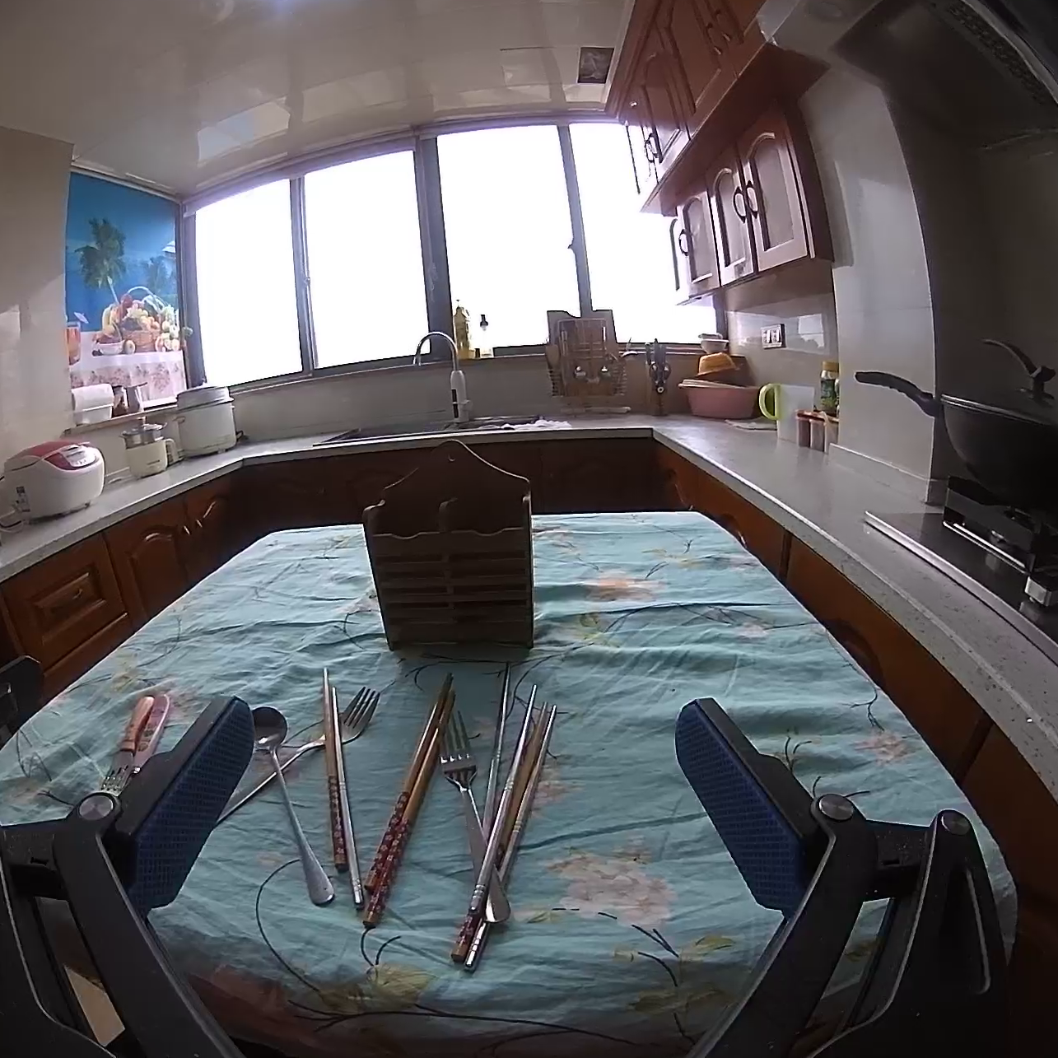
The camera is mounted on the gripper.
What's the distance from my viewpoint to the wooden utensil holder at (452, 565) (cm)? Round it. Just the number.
42
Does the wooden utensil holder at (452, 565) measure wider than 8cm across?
yes
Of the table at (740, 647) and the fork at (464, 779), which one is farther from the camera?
table
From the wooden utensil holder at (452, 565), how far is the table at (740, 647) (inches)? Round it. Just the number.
10
